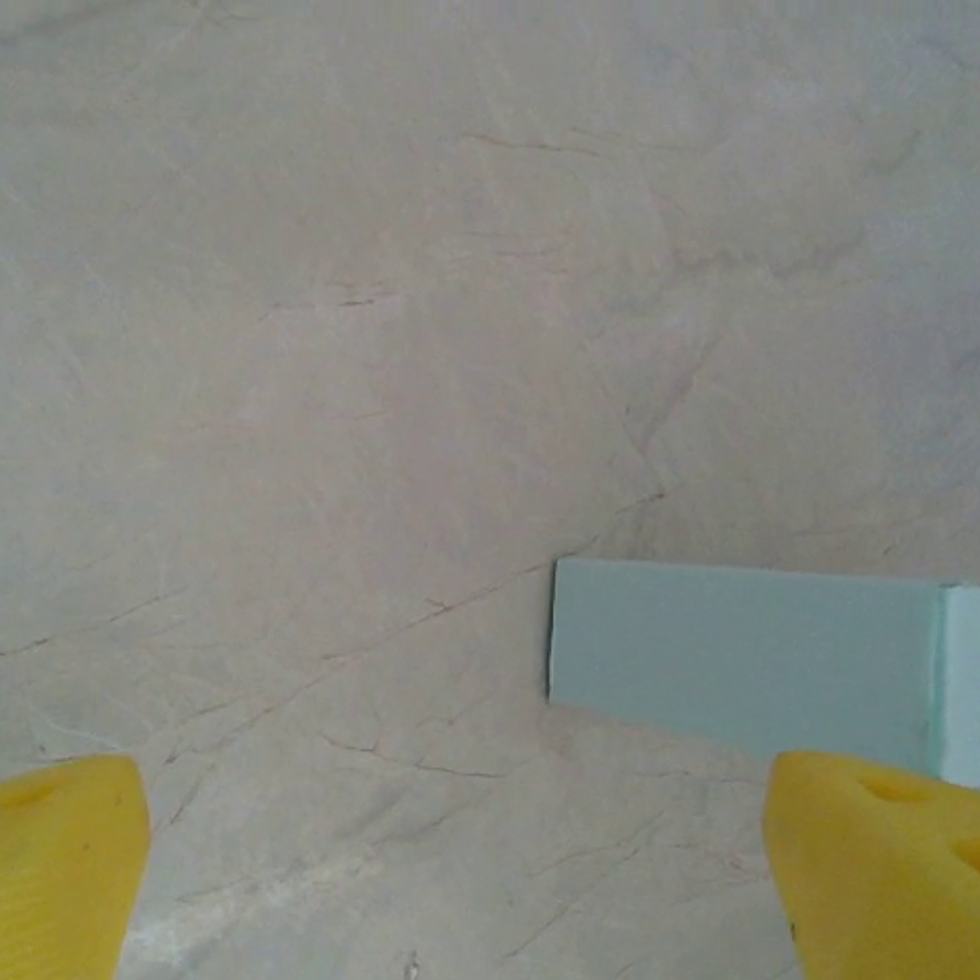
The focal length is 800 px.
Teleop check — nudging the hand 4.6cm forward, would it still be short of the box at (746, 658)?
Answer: Yes
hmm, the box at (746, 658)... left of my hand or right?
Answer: Right
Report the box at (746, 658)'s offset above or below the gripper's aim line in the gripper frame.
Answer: 4.3cm down
